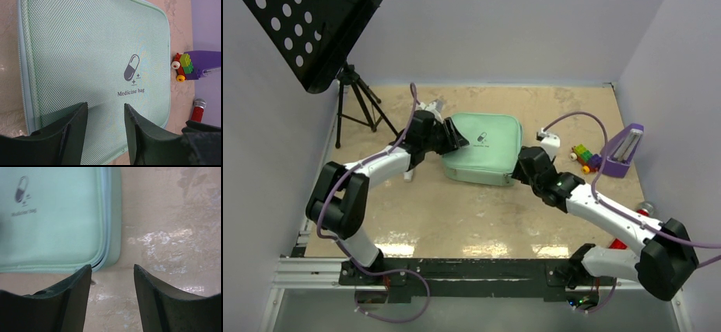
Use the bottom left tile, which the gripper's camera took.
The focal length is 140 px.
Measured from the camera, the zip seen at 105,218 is 17.9 centimeters away.
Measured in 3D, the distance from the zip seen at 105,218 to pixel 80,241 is 4.5 centimeters.
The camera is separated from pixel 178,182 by 24.3 centimeters.
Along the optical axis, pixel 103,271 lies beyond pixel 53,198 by 7.9 centimeters.
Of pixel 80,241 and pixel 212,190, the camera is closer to pixel 80,241.
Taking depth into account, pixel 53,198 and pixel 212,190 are 26.0 centimeters apart.
